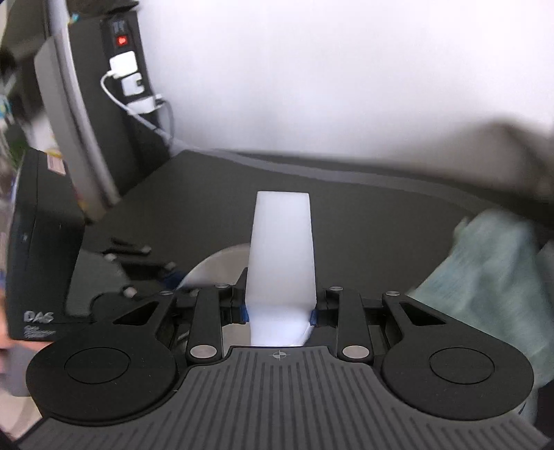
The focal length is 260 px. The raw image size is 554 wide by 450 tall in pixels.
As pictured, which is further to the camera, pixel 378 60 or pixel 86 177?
pixel 86 177

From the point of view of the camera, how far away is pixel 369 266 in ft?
0.900

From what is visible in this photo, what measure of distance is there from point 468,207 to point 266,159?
386mm

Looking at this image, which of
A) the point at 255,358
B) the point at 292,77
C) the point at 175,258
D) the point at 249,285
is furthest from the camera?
the point at 292,77

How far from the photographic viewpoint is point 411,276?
256 mm

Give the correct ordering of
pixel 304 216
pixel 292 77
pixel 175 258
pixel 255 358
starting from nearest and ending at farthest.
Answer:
1. pixel 255 358
2. pixel 304 216
3. pixel 175 258
4. pixel 292 77

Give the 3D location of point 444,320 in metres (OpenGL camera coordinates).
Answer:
(0.052, -0.029, -0.069)

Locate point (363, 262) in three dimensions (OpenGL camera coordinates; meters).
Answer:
(0.090, -0.037, -0.280)

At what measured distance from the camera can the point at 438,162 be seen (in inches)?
15.08

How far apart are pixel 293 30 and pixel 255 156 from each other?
270mm

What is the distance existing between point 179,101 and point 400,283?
22.70 inches

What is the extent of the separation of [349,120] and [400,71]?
12.7cm

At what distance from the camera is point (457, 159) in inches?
14.15

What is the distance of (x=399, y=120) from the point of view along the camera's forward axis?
371 millimetres

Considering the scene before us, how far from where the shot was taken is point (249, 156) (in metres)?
0.532

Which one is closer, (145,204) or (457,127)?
(457,127)

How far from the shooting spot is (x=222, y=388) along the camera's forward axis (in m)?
0.049

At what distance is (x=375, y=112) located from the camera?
0.380m

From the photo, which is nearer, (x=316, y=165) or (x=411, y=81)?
(x=411, y=81)

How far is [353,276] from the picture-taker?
26.6 cm

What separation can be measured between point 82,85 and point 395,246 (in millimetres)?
672

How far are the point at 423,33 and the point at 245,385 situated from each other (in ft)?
1.425

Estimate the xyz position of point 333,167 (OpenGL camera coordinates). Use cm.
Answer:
(9.1, 11.2, -45.6)
